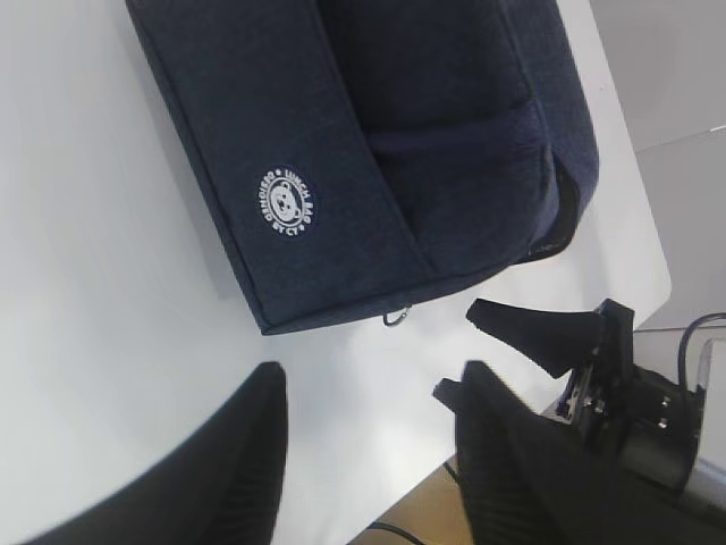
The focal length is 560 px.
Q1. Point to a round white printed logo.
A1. 286,203

